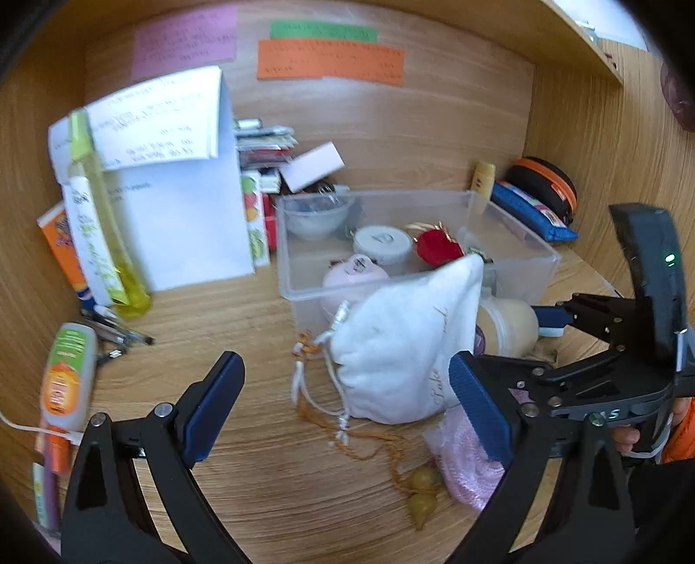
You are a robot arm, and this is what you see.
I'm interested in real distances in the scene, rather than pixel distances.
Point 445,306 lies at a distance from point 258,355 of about 15 centimeters.
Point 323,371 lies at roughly 19 centimeters from the camera.
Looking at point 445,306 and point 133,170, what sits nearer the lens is point 445,306.
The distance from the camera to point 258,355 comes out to 20 centimeters.
